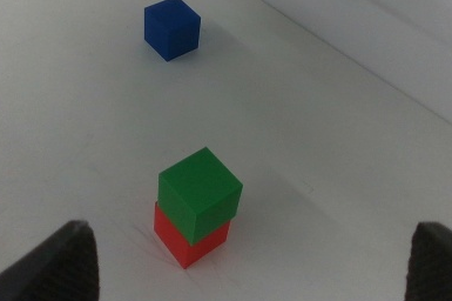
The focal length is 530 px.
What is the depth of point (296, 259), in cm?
50.6
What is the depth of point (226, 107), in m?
0.625
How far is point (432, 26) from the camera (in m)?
0.615
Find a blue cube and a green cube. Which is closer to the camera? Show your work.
Blue cube: pixel (171, 19), depth ≈ 63.6 cm
Green cube: pixel (200, 187), depth ≈ 42.6 cm
Depths: 42.6 < 63.6
Answer: green cube
